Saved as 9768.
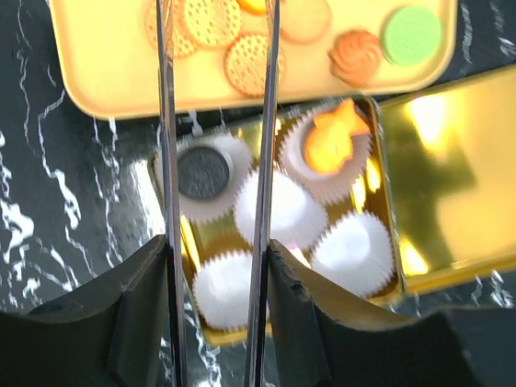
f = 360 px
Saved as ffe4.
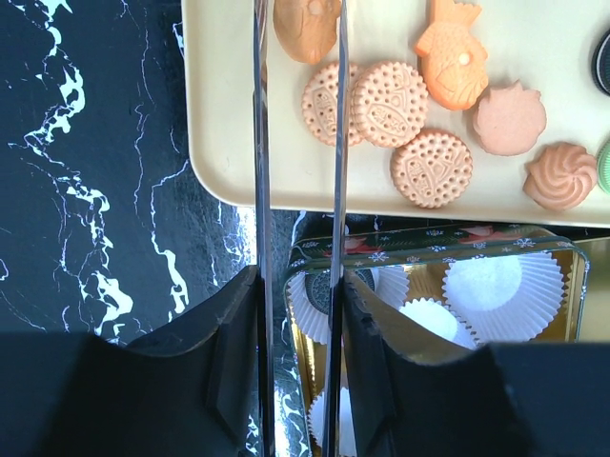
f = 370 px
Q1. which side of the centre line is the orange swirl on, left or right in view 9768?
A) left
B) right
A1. B) right

